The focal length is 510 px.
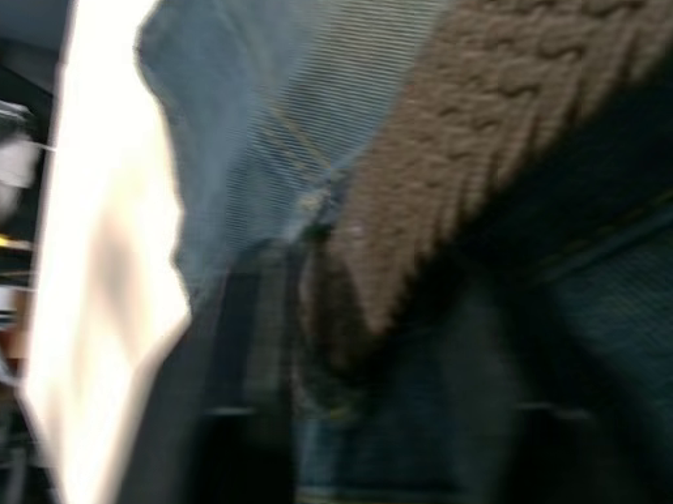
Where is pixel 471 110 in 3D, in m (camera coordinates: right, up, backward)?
(0.018, 0.019, -0.069)

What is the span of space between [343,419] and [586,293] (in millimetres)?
48

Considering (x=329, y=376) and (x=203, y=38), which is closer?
(x=329, y=376)

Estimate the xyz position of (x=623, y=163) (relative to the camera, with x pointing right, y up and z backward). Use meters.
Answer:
(0.039, 0.012, -0.069)

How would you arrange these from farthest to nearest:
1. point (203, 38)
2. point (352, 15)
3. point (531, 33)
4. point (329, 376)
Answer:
point (203, 38)
point (352, 15)
point (329, 376)
point (531, 33)

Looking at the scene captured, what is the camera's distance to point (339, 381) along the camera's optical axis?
0.304 ft

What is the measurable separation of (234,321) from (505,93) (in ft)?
0.151

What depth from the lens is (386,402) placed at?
0.297 ft

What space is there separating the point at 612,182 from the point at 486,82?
2.3cm

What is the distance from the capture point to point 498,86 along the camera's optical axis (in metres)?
0.067

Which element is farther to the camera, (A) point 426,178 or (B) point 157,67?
(B) point 157,67

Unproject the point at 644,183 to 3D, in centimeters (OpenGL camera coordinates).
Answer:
(4.2, 0.9, -7.0)

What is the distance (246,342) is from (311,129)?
0.079 meters

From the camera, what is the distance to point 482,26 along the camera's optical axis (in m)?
0.068

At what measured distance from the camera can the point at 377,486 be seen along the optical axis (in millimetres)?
93

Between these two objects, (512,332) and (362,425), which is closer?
(512,332)

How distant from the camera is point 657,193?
70 mm

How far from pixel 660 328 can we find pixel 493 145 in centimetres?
3.3

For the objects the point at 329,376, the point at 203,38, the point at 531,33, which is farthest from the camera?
the point at 203,38

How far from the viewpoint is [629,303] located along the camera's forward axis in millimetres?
73

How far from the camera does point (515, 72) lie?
2.58 inches

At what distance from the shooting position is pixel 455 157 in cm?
7.1
